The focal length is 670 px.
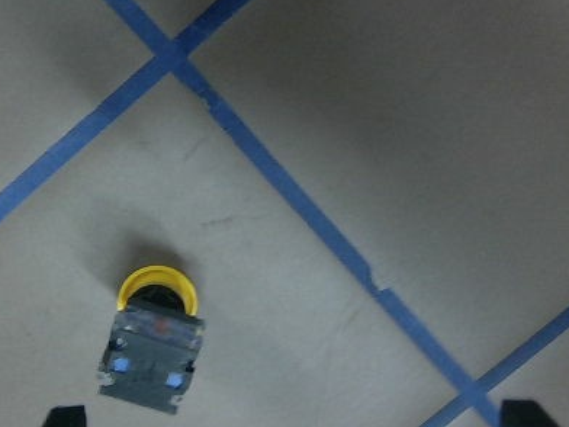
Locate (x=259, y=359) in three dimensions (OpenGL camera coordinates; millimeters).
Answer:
(-14, -76, -355)

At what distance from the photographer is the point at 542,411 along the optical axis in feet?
0.47

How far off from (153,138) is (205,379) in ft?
0.42

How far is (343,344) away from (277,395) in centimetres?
4.4

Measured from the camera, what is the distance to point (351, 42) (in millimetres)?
321

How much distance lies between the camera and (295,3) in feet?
1.02

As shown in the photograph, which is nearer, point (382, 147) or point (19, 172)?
point (19, 172)

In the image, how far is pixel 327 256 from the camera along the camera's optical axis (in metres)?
0.35

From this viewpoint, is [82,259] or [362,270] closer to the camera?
[82,259]

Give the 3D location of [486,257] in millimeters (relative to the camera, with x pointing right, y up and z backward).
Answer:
(104, -23, -359)

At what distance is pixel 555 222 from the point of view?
1.180 ft

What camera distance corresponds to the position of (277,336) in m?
0.35

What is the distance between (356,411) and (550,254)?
0.13 meters

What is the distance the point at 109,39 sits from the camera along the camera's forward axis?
30.4 centimetres

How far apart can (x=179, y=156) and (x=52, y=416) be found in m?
0.20

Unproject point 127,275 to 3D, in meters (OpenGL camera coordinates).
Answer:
(-0.079, -0.031, -0.334)

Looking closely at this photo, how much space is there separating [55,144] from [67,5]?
0.07m

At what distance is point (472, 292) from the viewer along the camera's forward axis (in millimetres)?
363

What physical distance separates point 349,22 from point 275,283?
0.13 m

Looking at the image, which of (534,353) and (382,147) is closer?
(382,147)

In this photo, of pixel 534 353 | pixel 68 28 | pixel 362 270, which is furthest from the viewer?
pixel 534 353

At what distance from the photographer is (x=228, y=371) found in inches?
13.95

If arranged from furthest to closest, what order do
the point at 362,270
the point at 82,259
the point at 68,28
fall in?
1. the point at 362,270
2. the point at 82,259
3. the point at 68,28
